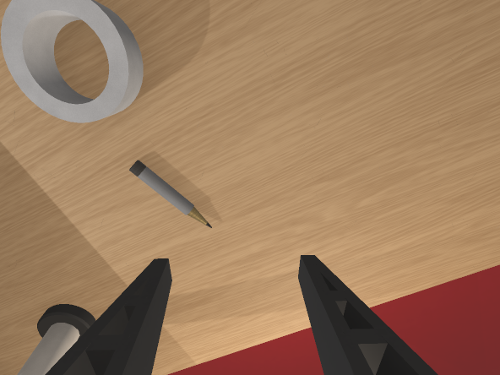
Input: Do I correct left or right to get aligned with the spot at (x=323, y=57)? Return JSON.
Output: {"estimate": "right"}
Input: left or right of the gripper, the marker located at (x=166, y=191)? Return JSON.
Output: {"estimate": "left"}
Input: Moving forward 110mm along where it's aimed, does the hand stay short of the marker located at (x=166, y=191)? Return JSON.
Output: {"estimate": true}
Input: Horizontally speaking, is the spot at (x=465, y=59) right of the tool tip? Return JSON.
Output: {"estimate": true}
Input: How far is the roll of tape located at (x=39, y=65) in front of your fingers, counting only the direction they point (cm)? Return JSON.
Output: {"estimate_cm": 23}
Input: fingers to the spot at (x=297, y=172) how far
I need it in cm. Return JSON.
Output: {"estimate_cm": 28}
